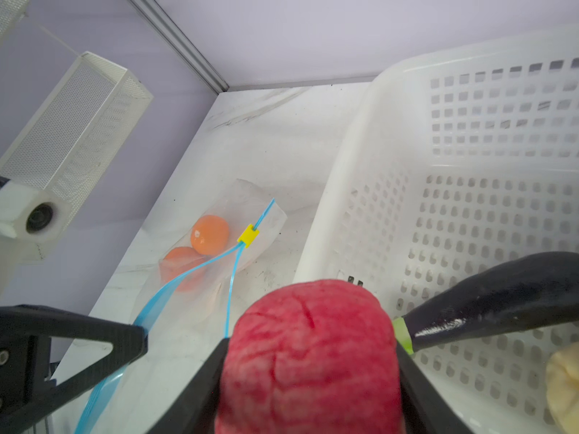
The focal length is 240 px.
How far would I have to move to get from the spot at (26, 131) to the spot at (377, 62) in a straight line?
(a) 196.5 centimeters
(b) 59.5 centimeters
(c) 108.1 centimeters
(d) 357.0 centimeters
(b)
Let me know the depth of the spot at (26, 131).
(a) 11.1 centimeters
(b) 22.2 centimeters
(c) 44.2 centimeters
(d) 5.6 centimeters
(c)
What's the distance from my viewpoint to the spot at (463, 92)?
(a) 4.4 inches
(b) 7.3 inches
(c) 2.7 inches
(b)
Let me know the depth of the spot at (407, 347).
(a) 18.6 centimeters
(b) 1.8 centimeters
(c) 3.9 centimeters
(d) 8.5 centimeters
(a)
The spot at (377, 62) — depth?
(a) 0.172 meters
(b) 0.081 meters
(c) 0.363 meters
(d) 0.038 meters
(c)
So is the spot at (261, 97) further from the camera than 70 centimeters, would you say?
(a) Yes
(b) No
(b)
